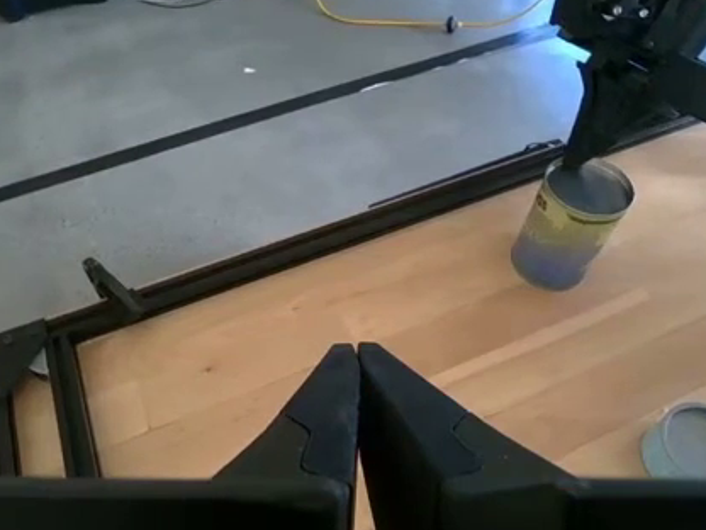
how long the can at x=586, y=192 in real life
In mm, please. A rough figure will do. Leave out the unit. 118
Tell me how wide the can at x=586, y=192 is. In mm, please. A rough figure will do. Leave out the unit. 66
